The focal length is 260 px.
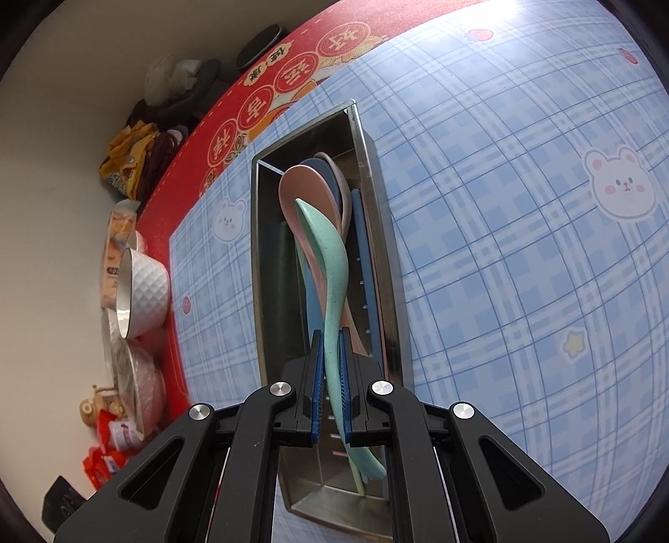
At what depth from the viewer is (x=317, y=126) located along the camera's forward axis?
0.509 ft

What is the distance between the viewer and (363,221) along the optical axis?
15.7 cm

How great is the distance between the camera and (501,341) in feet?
0.381

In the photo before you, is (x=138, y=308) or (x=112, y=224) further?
(x=112, y=224)

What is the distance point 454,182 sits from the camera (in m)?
0.139

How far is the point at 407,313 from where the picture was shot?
15.0 cm

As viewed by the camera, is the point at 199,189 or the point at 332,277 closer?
the point at 332,277

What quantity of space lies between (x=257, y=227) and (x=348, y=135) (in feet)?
0.302

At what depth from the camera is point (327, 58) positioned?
215 mm

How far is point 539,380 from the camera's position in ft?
0.324

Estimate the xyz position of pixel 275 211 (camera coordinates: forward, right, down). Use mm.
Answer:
(193, -42, -52)

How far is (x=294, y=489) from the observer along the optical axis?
5.71 inches

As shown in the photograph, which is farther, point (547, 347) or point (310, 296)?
point (310, 296)

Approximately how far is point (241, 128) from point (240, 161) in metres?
0.061

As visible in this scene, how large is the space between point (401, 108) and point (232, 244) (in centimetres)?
20.7

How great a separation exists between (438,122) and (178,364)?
0.427 metres

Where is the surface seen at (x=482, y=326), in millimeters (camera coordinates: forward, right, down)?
(123, 85, 27)
